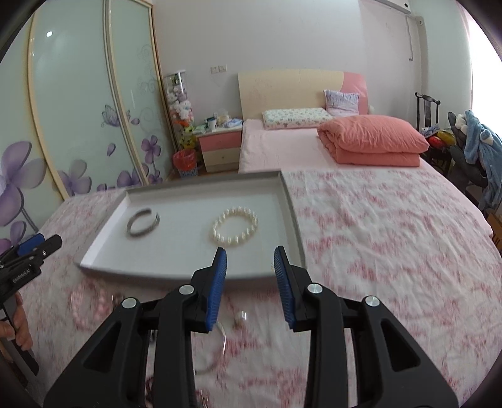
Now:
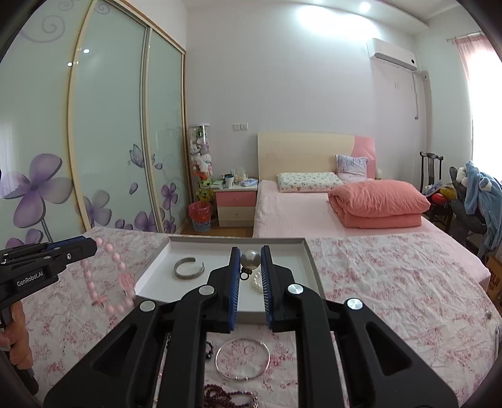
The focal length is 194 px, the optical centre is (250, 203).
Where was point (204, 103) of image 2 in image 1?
[177, 50]
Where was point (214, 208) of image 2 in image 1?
[199, 154]
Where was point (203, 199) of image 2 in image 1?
[187, 147]
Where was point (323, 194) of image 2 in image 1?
[312, 129]
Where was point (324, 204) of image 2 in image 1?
[314, 140]
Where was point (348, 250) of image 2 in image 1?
[339, 185]
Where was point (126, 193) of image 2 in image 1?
[103, 156]
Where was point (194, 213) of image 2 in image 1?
[178, 162]
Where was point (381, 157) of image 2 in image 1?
[373, 95]
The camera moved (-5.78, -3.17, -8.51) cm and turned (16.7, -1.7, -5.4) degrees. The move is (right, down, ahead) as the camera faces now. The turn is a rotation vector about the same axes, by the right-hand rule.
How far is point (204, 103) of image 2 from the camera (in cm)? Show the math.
Same point in image 1: (177, 50)
Lens distortion: too large to triangulate
Estimated depth ≈ 209.6 cm
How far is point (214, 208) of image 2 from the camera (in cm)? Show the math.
Same point in image 1: (199, 154)
Lens distortion: small
Corrected for the turn = (199, 154) rotated by (-16.7, 1.7, 5.4) degrees = (209, 208)
Disparity in x = 209 - 214 = -5 px, too small to triangulate
Estimated depth ≈ 225.3 cm
